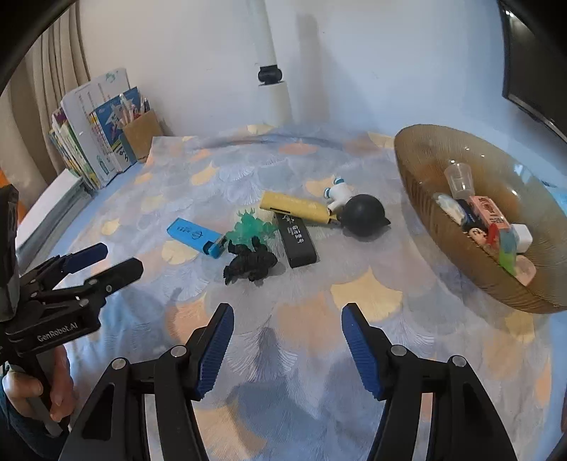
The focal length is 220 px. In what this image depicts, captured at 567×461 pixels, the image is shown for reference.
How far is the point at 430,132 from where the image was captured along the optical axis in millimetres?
200

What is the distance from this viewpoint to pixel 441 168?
8.39 inches

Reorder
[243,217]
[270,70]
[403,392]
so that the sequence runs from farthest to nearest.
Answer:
[270,70]
[243,217]
[403,392]

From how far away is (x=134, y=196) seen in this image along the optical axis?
1.068ft

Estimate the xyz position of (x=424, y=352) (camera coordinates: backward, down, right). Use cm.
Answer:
(-12.0, 7.2, 9.8)

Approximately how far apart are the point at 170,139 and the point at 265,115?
0.26m

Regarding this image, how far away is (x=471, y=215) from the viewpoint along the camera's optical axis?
0.18 meters

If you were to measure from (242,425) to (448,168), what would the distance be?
326 mm

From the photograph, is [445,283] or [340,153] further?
[340,153]

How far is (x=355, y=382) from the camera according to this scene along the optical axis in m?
0.12

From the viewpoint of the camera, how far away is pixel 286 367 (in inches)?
5.21

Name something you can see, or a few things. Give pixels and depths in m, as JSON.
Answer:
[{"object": "brown ribbed bowl", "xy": [418, 199], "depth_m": 0.132}, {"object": "blue box", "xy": [195, 235], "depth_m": 0.213}, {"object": "green toy", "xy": [252, 227], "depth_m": 0.203}, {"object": "black box", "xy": [297, 241], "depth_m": 0.188}, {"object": "black ball", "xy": [365, 214], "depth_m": 0.176}, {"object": "yellow box", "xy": [297, 206], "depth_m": 0.201}]

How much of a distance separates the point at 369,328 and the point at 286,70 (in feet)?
1.32

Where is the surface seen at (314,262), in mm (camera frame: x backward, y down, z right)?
(-184, 10, 24)

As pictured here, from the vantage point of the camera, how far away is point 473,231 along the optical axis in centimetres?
14.3

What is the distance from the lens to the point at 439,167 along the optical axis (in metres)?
0.21

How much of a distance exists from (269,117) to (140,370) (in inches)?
13.57

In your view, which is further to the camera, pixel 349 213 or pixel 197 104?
pixel 197 104
